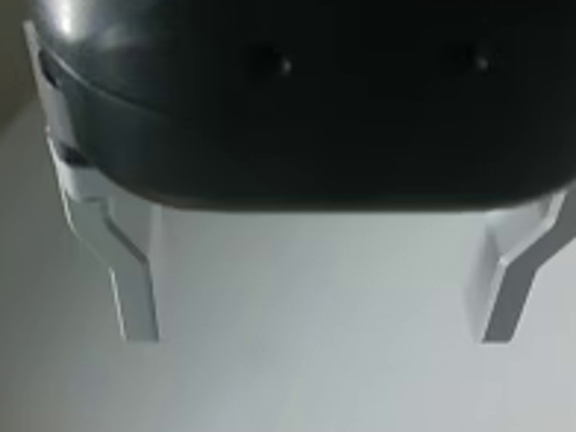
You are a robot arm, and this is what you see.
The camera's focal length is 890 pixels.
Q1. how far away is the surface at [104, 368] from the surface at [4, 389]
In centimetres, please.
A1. Around 23.7 centimetres.

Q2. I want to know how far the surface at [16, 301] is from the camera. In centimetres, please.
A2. About 172.8 centimetres from the camera.

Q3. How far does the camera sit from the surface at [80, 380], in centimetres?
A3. The camera is 148.5 centimetres from the surface at [80, 380].

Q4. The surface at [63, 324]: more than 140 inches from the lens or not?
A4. Nope

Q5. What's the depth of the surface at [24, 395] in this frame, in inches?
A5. That's 60.5 inches.

